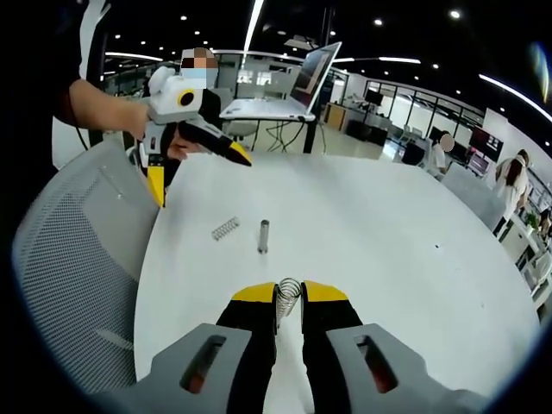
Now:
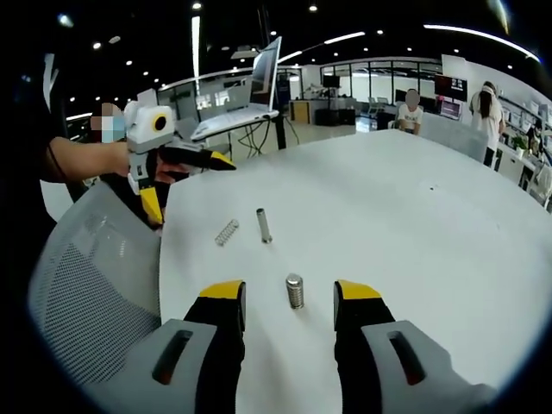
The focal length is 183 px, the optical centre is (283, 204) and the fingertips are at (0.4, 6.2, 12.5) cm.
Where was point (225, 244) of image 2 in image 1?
[220, 239]
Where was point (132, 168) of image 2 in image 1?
[146, 138]
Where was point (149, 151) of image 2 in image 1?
[168, 124]
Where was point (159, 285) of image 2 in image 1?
[143, 260]
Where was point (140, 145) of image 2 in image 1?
[160, 116]
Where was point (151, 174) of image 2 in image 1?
[164, 150]
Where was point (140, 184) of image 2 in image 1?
[149, 159]
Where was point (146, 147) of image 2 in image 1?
[166, 120]
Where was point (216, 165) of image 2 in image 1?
[232, 156]
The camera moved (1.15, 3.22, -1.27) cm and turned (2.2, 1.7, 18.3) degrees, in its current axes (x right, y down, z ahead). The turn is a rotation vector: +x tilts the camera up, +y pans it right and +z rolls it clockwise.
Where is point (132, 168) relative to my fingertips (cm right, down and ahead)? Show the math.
Same point in image 1: (146, 138)
Lens distortion: too large to triangulate
Depth ~ 18.4 cm
Right of the camera ~ -20.9 cm
Down from the camera ~ -4.9 cm
Offset = (right, down, depth) - fingertips = (-20.9, -4.9, 18.4) - (0.4, 6.2, 12.5) = (-21.3, -11.1, 5.9) cm
Between the fingers? no
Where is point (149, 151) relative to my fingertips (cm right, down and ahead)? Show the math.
Same point in image 1: (168, 124)
Lens distortion: too large to triangulate
Depth ~ 20.9 cm
Right of the camera ~ -19.9 cm
Down from the camera ~ -7.9 cm
Offset = (right, down, depth) - fingertips = (-19.9, -7.9, 20.9) - (0.4, 6.2, 12.5) = (-20.3, -14.1, 8.4) cm
Between the fingers? no
